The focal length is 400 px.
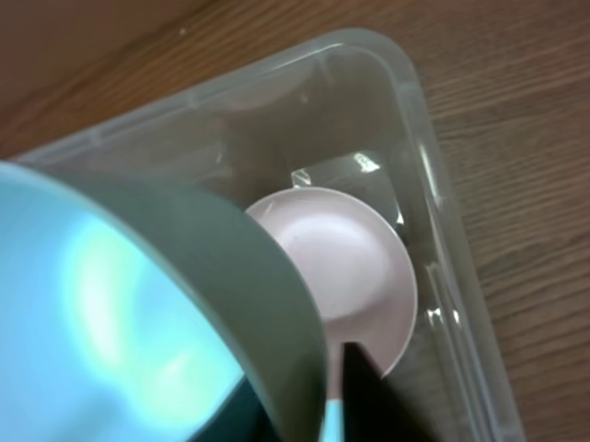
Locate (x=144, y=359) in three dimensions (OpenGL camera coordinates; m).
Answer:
(-0.051, -0.047, -0.137)

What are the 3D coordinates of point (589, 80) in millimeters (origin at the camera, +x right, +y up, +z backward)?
(186, 89, -244)

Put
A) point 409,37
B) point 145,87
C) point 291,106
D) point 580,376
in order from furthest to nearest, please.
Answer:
1. point 145,87
2. point 409,37
3. point 580,376
4. point 291,106

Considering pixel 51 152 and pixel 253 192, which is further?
pixel 253 192

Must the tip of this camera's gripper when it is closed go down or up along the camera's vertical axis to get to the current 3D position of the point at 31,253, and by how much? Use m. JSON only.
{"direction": "up", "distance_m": 0.024}

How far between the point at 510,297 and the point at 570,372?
0.056 meters

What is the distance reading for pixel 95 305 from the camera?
135 millimetres

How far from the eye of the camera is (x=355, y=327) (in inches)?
9.78

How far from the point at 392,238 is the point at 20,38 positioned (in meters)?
0.389

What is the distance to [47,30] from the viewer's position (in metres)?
0.367

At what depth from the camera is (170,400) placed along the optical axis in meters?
0.136

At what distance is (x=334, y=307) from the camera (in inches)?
10.11

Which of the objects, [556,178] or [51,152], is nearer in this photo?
[51,152]

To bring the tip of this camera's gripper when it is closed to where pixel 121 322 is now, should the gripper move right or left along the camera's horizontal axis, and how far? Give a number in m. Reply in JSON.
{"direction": "left", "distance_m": 0.061}

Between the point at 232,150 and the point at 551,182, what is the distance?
200 mm

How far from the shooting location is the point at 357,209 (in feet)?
0.770

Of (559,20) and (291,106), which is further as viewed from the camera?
(559,20)

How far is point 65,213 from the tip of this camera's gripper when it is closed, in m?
0.085

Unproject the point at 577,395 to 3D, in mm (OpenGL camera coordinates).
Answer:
(174, -108, -238)

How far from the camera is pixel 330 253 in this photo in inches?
10.13

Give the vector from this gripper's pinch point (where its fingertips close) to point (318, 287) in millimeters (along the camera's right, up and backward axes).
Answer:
(13, -9, -165)

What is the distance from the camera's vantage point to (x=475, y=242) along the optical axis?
25.9 centimetres

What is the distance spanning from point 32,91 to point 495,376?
0.427m

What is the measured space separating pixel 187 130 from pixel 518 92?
21.3 centimetres

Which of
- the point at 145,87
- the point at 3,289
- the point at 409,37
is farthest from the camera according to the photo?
the point at 145,87

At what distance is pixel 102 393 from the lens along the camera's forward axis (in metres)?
0.137

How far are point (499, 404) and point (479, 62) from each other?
0.221 meters
